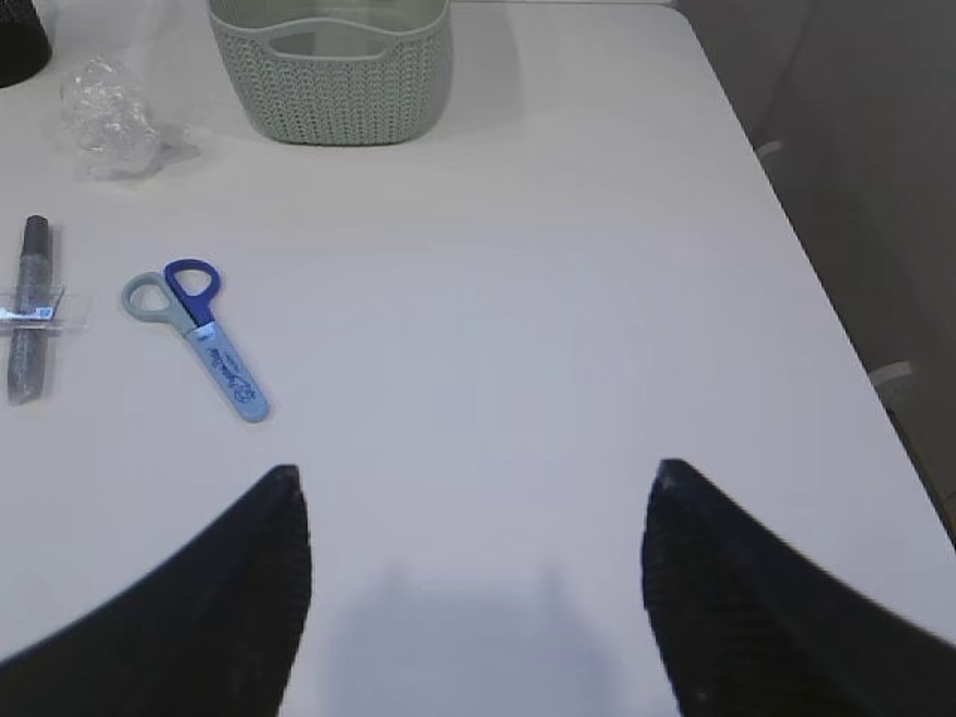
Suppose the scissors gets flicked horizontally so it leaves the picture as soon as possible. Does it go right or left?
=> left
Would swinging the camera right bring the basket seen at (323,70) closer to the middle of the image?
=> no
